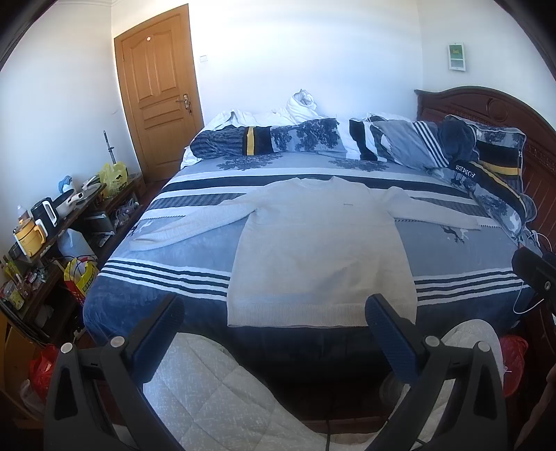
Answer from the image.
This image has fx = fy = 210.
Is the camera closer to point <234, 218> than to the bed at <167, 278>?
No.
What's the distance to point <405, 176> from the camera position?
86.9 cm.
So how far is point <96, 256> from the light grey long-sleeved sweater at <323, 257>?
145.9 cm.
